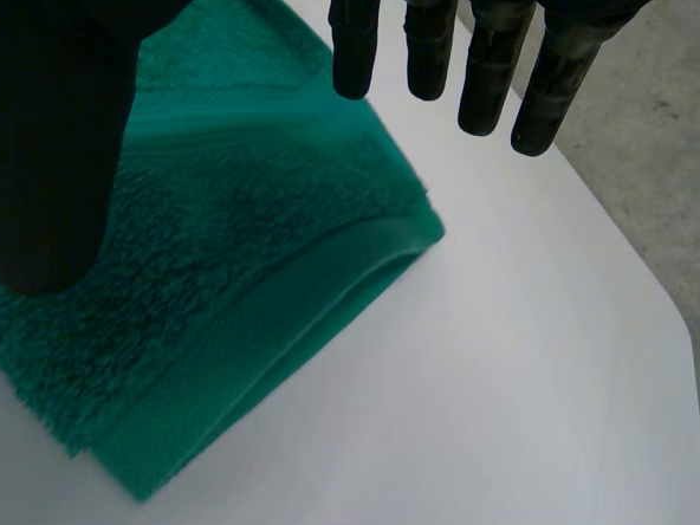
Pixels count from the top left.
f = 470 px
From the lens, the spot at (594, 423) is about 27.7cm away.
Measured point to point, the spot at (295, 401) and the spot at (533, 451) are 13.5cm apart.
Measured in 3D, the distance from the spot at (572, 432) to the spot at (598, 315) is 14.0cm.
The distance separating the spot at (430, 155) and the spot at (594, 423) is roughly 19.1cm.
The camera is separated from the spot at (430, 155) by 30.8cm.
